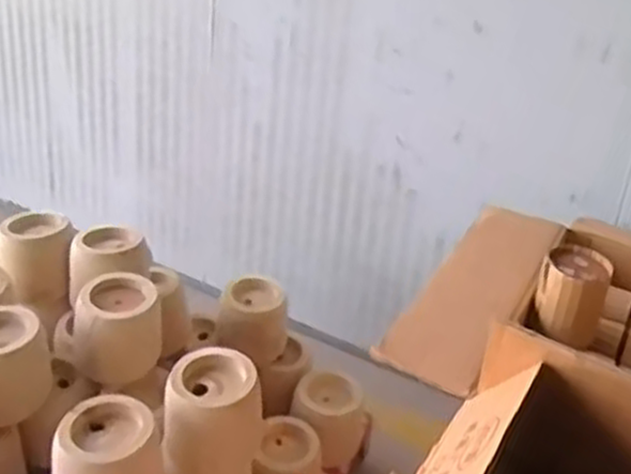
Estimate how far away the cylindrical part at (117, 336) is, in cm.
129.8
